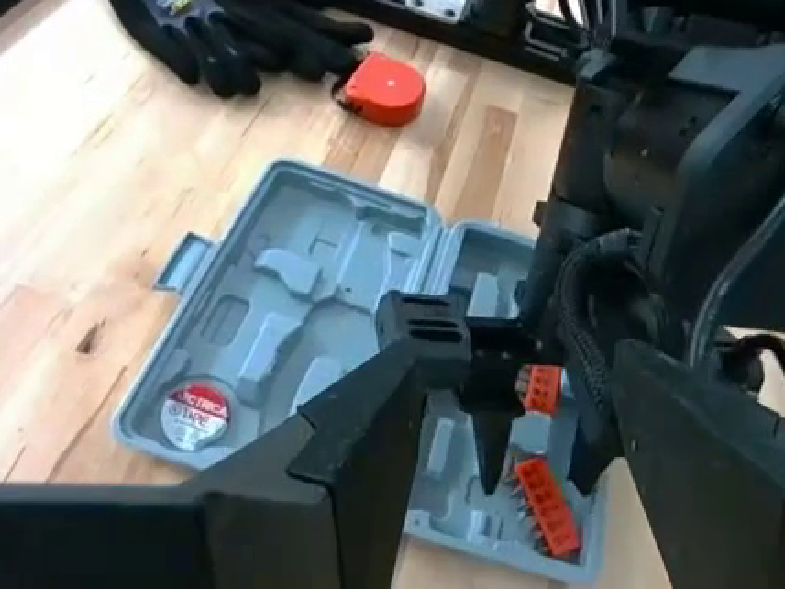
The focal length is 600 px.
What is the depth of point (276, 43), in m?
0.476
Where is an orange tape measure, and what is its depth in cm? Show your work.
Position in the image: (386, 92)
Edge pixels: (353, 72), (418, 109)
Size in pixels = sqrt((418 - 353)**2 + (109 - 72)**2) = 75 px
Real size ~ 6.0 cm
Distance from the camera = focal length * real size / size in pixels = 600 * 6.0 / 75 = 48.0 cm
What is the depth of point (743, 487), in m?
0.065
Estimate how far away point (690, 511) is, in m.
0.078
